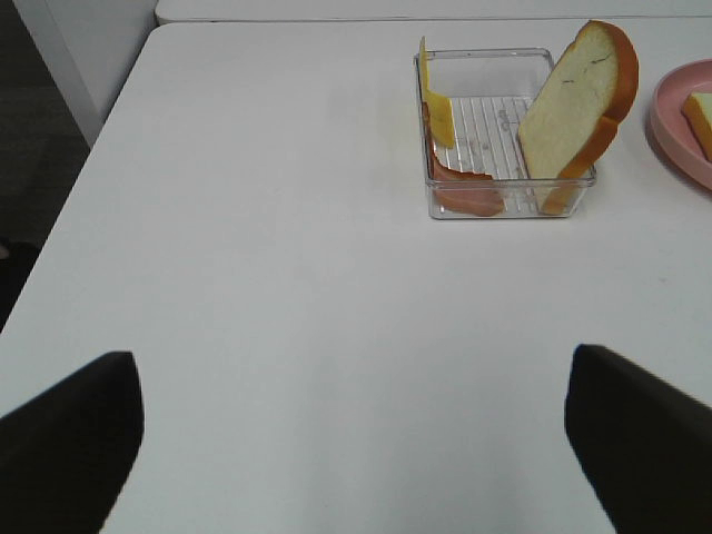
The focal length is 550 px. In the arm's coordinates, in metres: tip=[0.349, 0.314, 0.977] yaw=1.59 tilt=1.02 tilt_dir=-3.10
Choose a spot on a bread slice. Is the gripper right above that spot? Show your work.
Bread slice: pixel (586, 95)
Going straight down, the gripper lands: below the image
Error right in the image ≈ 0.176 m
Error up in the image ≈ 0.298 m
Image right, in the arm's axes = (cos(yaw), sin(yaw)) = (cos(1.59), sin(1.59)) = (-0.019, 1.000)
Image up, in the arm's axes = (-sin(yaw), cos(yaw)) = (-1.000, -0.019)
Move = error right × image right + error up × image up = 0.176 × (-0.019, 1.000) + 0.298 × (-1.000, -0.019) = (-0.301, 0.170) m
New position = tip + move = (0.349, 0.314) + (-0.301, 0.170) = (0.048, 0.484) m
Length of the move = √((-0.301)² + 0.170²) = 0.346 m
Lined up (within 0.02 m)? 0.346 ≥ 0.02, so no
